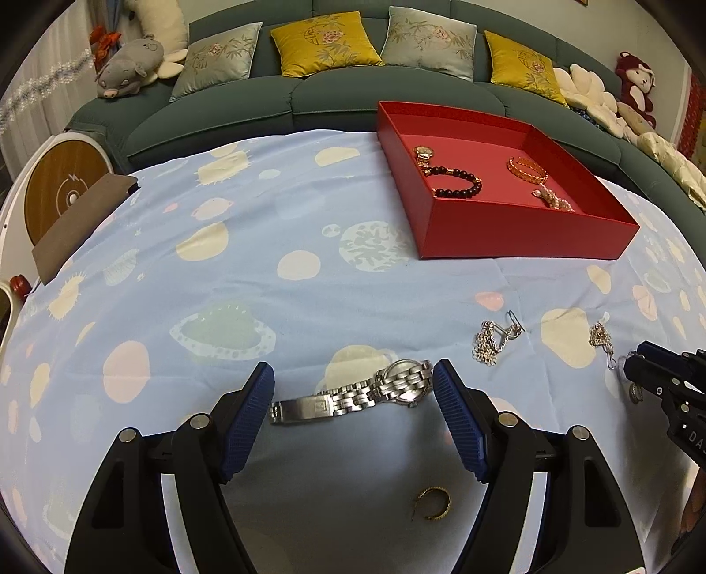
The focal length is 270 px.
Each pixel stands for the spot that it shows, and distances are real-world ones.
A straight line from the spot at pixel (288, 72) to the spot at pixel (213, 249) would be 105.9 centimeters long.
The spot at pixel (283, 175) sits 25.6 centimeters from the camera.
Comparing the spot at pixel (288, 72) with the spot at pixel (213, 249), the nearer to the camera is the spot at pixel (213, 249).
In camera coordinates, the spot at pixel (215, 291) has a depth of 16.7 centimeters.
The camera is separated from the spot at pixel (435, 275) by 17.4 centimeters.
